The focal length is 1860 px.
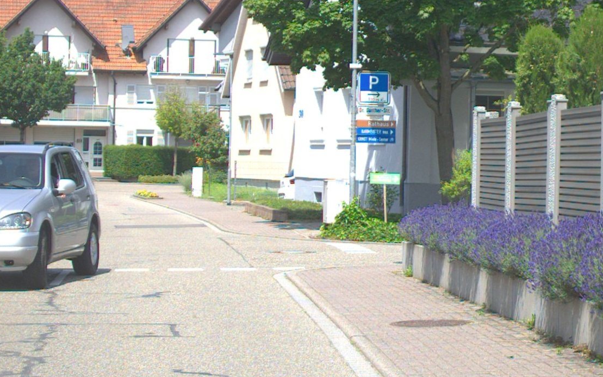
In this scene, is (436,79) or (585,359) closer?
(585,359)

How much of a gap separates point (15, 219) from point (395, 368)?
352 inches

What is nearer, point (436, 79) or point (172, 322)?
point (172, 322)

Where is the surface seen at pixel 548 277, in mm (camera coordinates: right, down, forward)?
(1998, 711, 15044)

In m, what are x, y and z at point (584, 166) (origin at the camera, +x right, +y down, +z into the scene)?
(2.74, -0.21, 17.98)

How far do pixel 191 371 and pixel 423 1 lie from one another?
24447 mm

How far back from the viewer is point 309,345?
630 inches

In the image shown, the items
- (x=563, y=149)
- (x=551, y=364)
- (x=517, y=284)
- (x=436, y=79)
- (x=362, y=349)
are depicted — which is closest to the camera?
(x=551, y=364)

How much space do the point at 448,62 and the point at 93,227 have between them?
49.3ft

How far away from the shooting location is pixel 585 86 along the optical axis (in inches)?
728

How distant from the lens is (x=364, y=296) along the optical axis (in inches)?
827

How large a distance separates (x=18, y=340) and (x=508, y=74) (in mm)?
24700

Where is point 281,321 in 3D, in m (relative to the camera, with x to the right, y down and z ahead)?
(-0.20, 1.30, 18.26)

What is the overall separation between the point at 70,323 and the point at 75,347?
2.07m

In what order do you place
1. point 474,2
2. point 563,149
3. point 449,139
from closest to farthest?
point 563,149, point 474,2, point 449,139

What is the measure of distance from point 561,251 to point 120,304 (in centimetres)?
693

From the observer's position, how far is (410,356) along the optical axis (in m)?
14.8

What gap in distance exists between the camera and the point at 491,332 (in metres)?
16.6

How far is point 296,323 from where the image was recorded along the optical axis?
18.0 meters

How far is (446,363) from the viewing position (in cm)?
1424

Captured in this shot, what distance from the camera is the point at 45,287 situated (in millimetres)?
22456

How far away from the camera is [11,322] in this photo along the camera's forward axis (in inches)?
705

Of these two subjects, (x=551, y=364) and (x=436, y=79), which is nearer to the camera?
(x=551, y=364)
